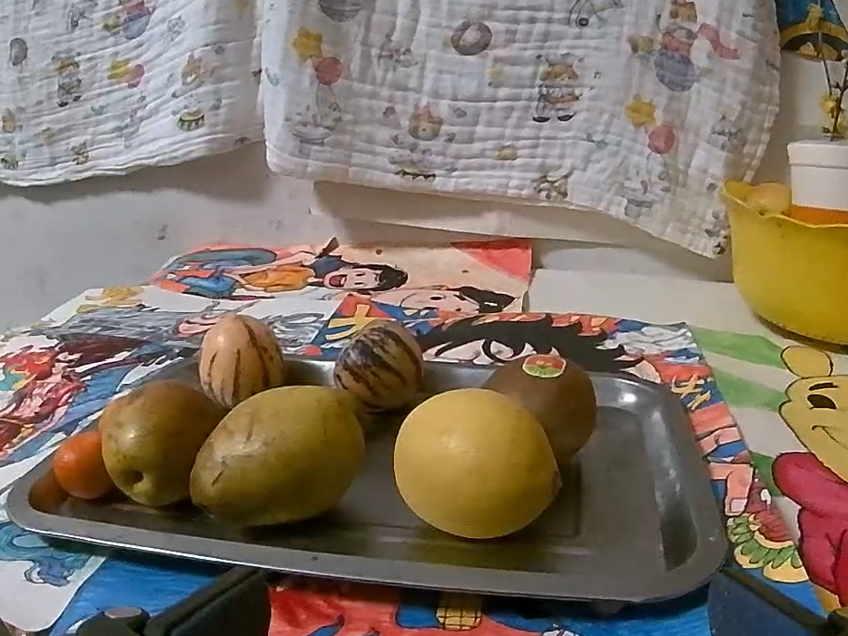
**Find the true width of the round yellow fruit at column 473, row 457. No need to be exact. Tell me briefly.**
6 cm wide.

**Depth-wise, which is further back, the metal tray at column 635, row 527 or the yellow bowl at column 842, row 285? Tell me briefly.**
My answer is the yellow bowl.

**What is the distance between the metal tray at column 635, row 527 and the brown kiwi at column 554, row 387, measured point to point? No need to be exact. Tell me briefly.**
Just about 7 cm.

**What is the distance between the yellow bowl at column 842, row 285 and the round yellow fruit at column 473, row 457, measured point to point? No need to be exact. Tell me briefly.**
~33 cm

